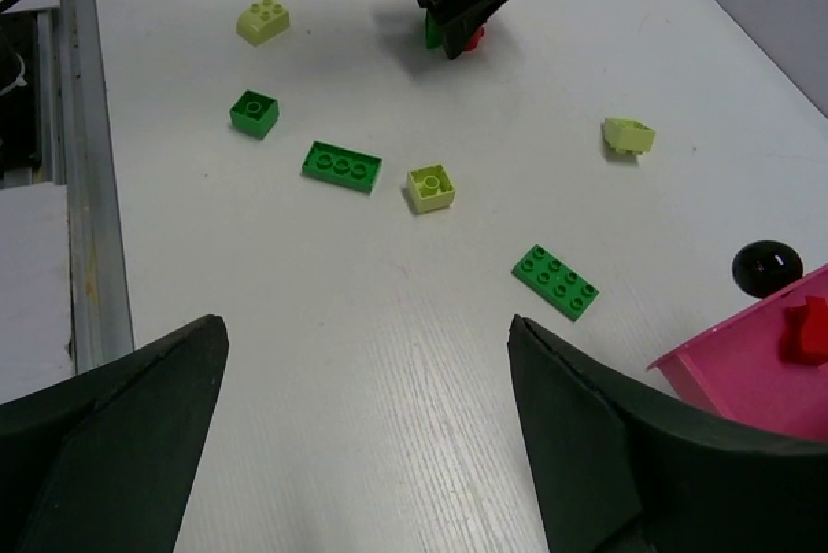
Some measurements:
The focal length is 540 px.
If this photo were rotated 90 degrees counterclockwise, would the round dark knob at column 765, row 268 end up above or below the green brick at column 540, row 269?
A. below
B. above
B
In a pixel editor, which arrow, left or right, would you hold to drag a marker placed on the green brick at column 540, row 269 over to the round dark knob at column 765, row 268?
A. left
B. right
B
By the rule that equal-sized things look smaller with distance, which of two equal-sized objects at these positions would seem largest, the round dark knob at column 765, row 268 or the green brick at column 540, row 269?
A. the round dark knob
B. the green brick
A
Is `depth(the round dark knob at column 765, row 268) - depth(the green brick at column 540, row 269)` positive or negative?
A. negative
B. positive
A
